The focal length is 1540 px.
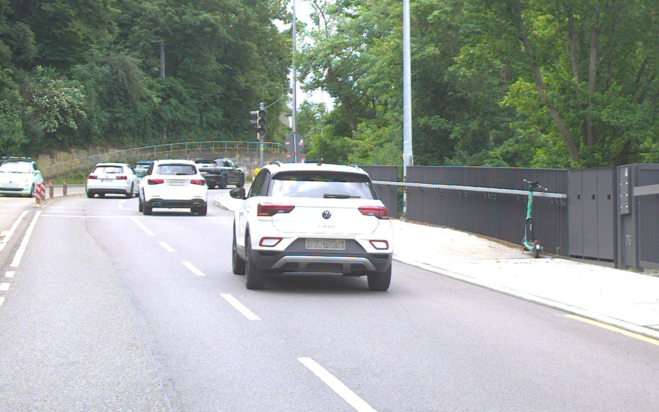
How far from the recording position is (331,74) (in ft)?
205

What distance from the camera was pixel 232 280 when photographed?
2012cm

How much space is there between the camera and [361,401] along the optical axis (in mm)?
10052

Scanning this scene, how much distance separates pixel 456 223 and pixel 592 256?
28.5ft

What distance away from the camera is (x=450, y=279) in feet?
70.4

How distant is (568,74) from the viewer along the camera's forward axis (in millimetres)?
26808

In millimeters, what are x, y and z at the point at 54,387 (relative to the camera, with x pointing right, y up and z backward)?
(-1850, -1215, -10386)

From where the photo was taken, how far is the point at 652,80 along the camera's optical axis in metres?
26.9

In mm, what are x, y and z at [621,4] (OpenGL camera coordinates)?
(5196, 3554, -27244)

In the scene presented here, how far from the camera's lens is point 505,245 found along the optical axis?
27.8m

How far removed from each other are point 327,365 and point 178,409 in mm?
2541

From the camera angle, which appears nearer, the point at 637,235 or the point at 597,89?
the point at 637,235

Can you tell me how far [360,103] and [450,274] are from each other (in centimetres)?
4365

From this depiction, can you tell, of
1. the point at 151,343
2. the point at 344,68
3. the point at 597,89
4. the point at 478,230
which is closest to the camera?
the point at 151,343

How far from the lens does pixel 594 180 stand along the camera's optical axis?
24.0 m

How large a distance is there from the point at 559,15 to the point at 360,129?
131ft

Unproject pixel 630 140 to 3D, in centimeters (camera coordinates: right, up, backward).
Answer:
(519, 112, -2649)

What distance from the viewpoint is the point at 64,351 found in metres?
12.4

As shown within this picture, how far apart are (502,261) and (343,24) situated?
130ft

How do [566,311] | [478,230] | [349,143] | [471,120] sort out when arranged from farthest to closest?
[349,143] > [471,120] > [478,230] > [566,311]

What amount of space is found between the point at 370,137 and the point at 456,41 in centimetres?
2133

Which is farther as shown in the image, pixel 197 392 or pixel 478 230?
pixel 478 230

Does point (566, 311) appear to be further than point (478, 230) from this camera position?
No
